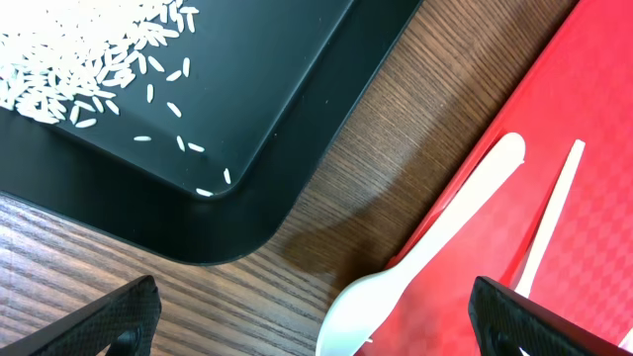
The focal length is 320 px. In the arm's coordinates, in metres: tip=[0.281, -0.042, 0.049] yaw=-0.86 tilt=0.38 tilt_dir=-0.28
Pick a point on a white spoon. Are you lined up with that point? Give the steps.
White spoon: at (361, 308)
Spot straight below the gripper: (273, 218)
Error right in the image ~ 0.035 m
Error up in the image ~ -0.038 m
Image right, in the arm's axes = (cos(yaw), sin(yaw)) = (cos(-0.86), sin(-0.86)) = (0.652, -0.758)
Image up, in the arm's axes = (-sin(yaw), cos(yaw)) = (0.758, 0.652)
Move = error right * image right + error up * image up = 0.035 * (0.652, -0.758) + (-0.038) * (0.758, 0.652) = (-0.006, -0.051) m
New position = tip + move = (0.281, -0.042) + (-0.006, -0.051) = (0.275, -0.093) m
Length of the move = sqrt((-0.006)**2 + (-0.051)**2) = 0.051 m
Lined up (within 0.02 m)? 0.051 >= 0.02, so no
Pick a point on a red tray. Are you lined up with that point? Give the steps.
Red tray: at (570, 103)
Spot straight below the gripper: (273, 218)
Error right in the image ~ 0.179 m
Error up in the image ~ 0.056 m
Image right, in the arm's axes = (cos(yaw), sin(yaw)) = (cos(-0.86), sin(-0.86)) = (0.652, -0.758)
Image up, in the arm's axes = (-sin(yaw), cos(yaw)) = (0.758, 0.652)
Move = error right * image right + error up * image up = 0.179 * (0.652, -0.758) + 0.056 * (0.758, 0.652) = (0.159, -0.099) m
New position = tip + move = (0.281, -0.042) + (0.159, -0.099) = (0.440, -0.141) m
Length of the move = sqrt(0.159**2 + (-0.099)**2) = 0.187 m
Lined up (within 0.02 m)? 0.187 >= 0.02, so no
